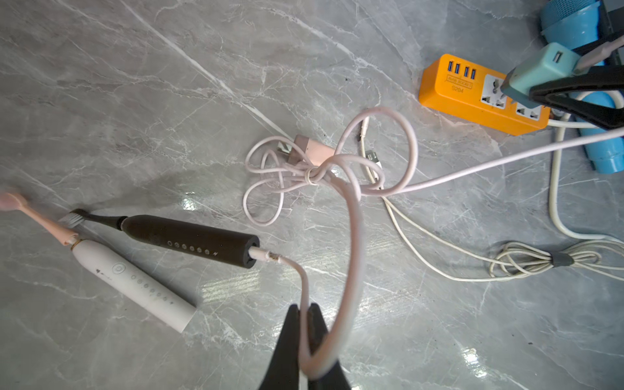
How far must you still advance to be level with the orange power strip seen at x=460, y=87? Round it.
22 centimetres
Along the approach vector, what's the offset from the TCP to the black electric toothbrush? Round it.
9 centimetres
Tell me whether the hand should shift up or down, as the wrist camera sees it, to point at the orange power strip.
up
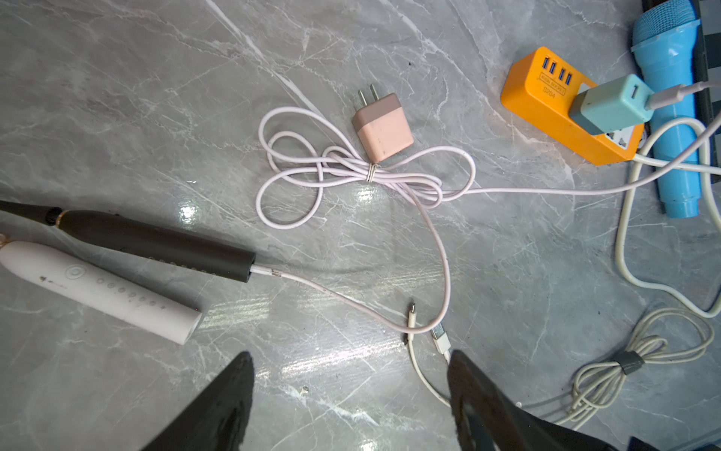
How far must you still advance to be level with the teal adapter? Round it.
19 centimetres
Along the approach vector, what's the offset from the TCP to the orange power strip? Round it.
22 centimetres
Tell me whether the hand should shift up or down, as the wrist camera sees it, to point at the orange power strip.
up
